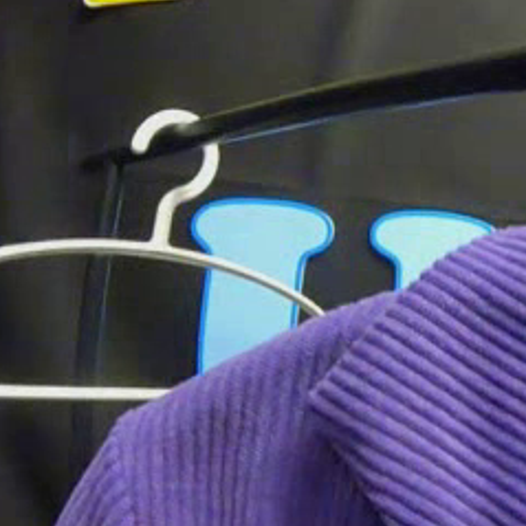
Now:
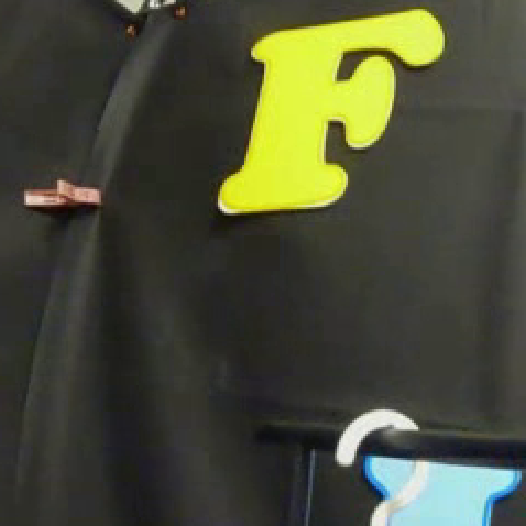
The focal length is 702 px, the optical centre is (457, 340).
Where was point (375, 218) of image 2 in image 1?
[224, 9]
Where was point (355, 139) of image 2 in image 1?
out of view
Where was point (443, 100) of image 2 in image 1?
out of view
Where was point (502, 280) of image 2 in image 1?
[329, 64]
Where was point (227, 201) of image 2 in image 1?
out of view
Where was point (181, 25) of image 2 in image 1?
out of view
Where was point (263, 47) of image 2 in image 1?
out of view
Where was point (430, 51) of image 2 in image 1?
out of view
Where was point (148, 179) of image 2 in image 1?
out of view
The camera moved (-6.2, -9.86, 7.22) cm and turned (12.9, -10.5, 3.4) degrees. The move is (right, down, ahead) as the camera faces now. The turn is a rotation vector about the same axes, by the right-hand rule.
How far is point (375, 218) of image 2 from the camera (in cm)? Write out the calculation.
In image 1: (224, 9)
Lens distortion: too large to triangulate
Depth by eye ≈ 75.8 cm
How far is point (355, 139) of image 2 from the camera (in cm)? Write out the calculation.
In image 1: out of view, so can't triangulate
Depth by eye ≈ 79.5 cm
